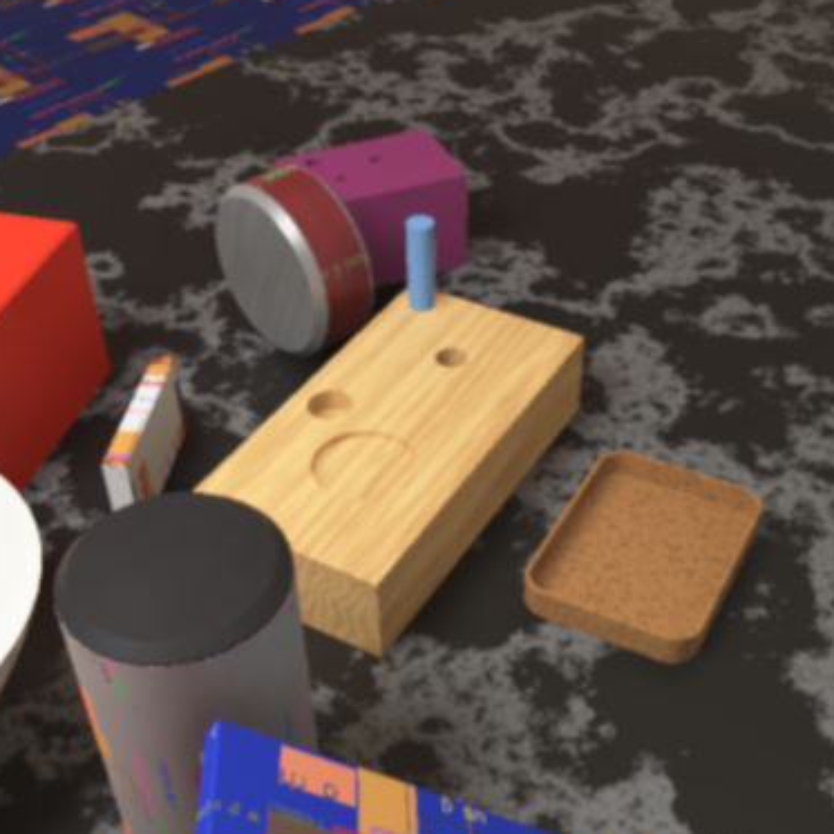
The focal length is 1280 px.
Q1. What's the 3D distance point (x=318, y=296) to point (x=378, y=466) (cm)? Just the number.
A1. 10.6

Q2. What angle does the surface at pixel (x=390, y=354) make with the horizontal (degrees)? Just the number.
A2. 0

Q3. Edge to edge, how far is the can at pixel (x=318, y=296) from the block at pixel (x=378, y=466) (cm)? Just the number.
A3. 1.2

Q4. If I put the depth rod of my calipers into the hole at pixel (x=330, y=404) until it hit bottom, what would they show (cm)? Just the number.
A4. 1.0

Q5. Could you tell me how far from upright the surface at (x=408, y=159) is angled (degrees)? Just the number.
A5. 90

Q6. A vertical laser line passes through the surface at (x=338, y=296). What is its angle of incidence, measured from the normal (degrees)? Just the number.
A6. 85

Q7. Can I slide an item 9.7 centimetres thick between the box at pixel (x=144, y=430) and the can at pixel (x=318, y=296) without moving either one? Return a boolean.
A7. false

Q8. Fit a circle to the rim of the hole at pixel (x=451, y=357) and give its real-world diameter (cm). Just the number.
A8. 1.4

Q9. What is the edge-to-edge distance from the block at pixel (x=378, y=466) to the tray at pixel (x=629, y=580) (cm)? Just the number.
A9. 2.9

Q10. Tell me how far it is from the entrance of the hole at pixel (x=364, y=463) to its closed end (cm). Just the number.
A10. 0.4

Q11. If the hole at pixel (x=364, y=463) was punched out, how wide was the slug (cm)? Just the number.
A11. 4.2

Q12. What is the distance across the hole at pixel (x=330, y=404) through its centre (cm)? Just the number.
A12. 2.0

